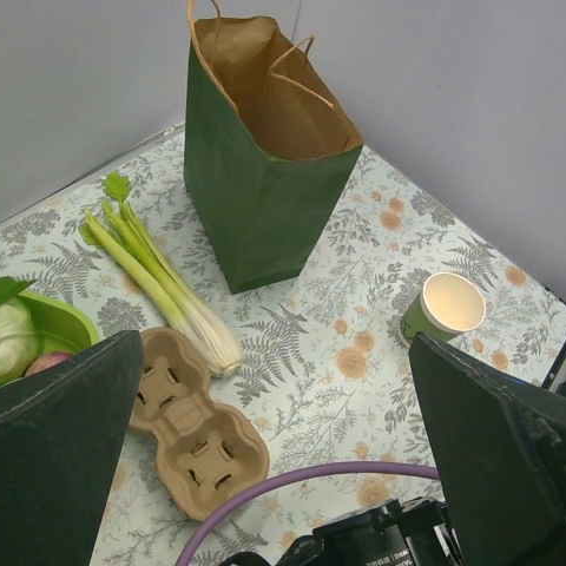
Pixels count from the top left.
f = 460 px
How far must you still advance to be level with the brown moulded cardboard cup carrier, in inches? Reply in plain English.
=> Looks like 4.1 in.
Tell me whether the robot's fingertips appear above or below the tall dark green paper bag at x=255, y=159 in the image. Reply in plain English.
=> The robot's fingertips appear below the tall dark green paper bag at x=255, y=159 in the image.
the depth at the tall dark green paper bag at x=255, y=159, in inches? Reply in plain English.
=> Roughly 17.7 in.
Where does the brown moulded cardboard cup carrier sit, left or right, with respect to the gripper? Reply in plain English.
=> Left, no doubt.
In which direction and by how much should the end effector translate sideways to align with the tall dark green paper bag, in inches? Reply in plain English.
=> For the tall dark green paper bag: 1.0 in to the left.
